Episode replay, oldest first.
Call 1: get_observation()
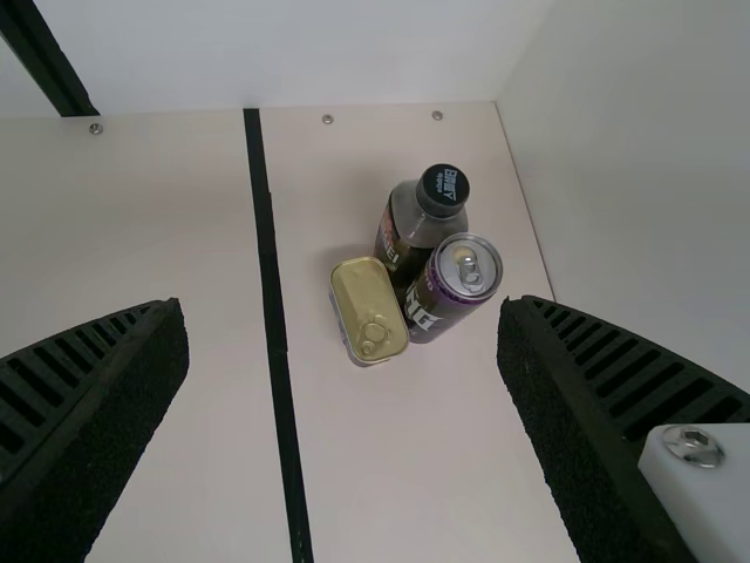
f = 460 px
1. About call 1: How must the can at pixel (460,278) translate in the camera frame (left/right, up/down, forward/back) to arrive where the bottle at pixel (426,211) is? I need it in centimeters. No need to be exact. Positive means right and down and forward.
(-2, -5, 2)
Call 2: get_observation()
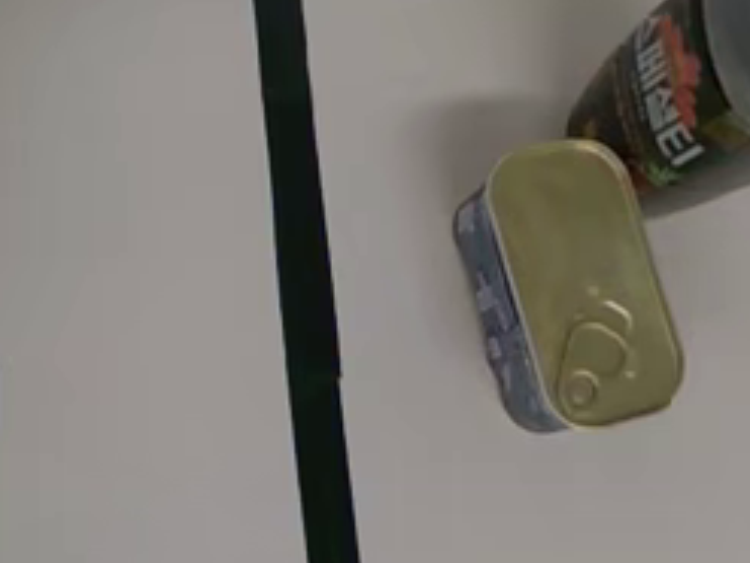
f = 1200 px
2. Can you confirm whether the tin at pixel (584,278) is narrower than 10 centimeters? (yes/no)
yes
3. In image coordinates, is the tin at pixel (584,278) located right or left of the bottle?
left
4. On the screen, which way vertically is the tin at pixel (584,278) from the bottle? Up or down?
down
